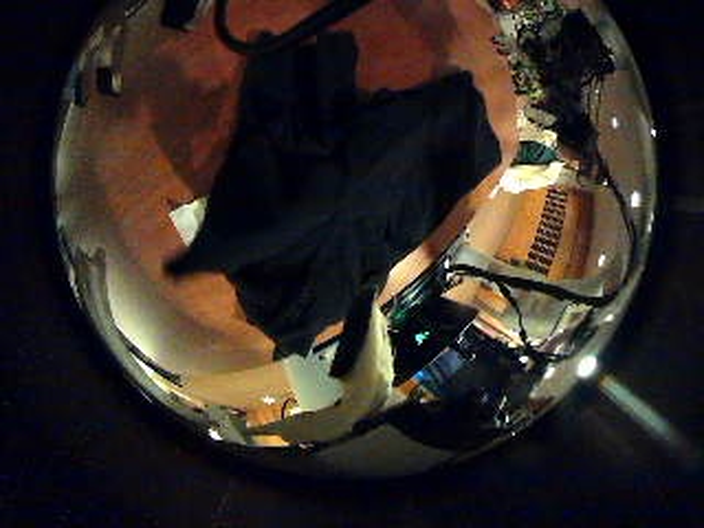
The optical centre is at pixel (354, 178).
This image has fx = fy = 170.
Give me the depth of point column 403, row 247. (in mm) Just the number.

223

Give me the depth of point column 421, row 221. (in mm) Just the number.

230

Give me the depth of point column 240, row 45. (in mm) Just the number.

108

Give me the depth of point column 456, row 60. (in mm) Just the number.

246

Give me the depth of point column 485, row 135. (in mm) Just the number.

298

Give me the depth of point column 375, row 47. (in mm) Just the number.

172

